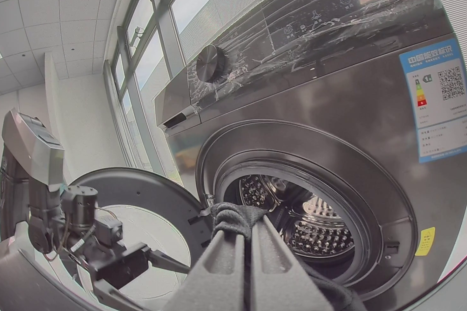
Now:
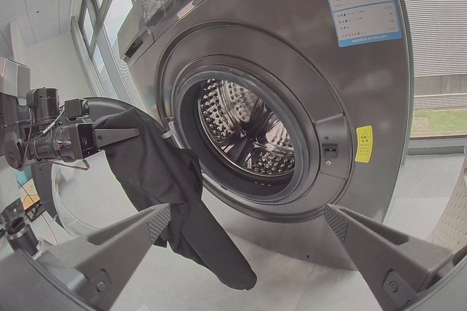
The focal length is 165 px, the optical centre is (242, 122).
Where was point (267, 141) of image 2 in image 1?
[304, 211]
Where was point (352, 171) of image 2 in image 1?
[410, 263]
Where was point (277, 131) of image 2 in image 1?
[317, 202]
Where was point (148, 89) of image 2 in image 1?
[188, 166]
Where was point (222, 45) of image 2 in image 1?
[287, 145]
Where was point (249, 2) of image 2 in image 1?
[327, 108]
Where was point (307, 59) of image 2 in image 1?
[384, 172]
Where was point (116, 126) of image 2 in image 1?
moved
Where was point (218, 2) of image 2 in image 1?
[287, 101]
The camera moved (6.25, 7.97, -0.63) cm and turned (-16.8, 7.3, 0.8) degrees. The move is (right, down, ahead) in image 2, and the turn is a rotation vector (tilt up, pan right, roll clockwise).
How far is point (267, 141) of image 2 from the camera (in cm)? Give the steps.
Same point in image 1: (304, 211)
Lens distortion: too large to triangulate
Depth ≈ 65.2 cm
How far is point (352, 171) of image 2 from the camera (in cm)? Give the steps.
Same point in image 1: (410, 263)
Lens distortion: too large to triangulate
Depth ≈ 20.6 cm
